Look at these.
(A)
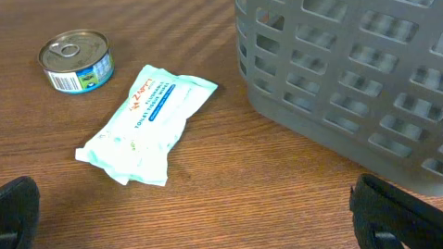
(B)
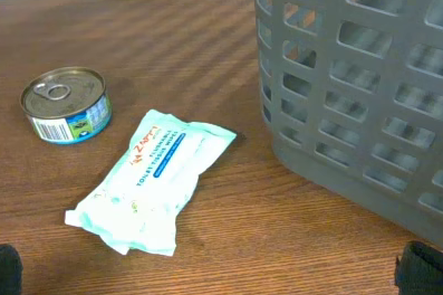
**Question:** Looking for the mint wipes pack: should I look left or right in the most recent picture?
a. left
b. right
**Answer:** a

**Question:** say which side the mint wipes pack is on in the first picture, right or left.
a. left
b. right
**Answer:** a

